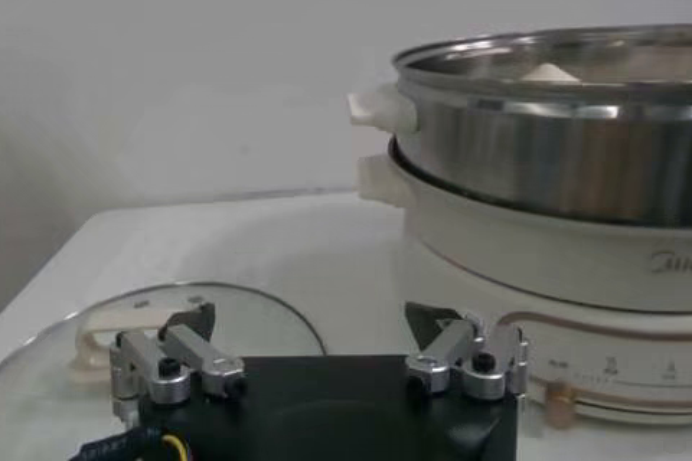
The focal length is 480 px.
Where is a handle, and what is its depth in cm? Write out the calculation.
Pixel: (384, 110)
Opposite edges: (349, 108), (414, 108)
Size in pixels = 414 - 349 = 65 px
True size ~ 4.7 cm
Distance = focal length * true size / size in pixels = 480 * 4.7 / 65 = 34.7 cm
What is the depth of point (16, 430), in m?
0.34
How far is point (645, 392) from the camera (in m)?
0.28
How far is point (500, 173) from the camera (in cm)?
27.1
